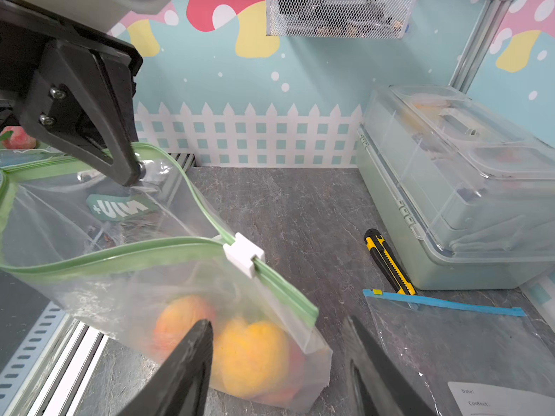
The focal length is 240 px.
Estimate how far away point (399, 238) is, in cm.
46.2
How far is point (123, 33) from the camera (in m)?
0.55
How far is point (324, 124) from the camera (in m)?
0.69
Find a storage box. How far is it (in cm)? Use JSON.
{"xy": [497, 208], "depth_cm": 30.6}
